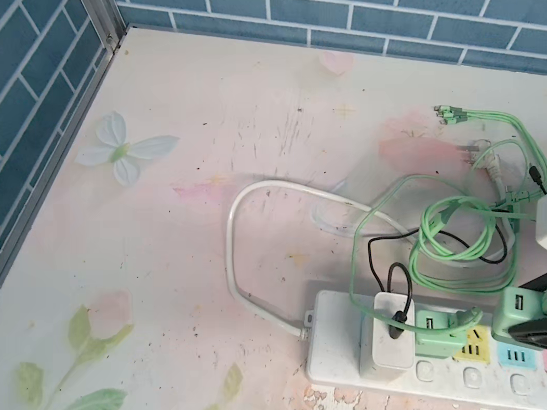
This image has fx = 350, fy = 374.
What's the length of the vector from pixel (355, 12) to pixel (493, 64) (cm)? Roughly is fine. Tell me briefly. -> Somewhere around 24 cm.
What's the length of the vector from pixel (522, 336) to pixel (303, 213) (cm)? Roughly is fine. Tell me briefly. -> Somewhere around 25 cm.
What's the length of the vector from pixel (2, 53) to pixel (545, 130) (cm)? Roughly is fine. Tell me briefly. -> Somewhere around 68 cm.
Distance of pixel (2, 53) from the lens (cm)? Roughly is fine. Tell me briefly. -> The camera is 46 cm from pixel (2, 53).
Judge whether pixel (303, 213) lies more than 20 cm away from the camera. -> yes
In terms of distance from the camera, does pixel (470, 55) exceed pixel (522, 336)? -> yes
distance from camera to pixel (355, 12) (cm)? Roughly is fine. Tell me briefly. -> I'd say 55 cm.
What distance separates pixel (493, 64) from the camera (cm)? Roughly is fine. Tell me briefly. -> About 55 cm.
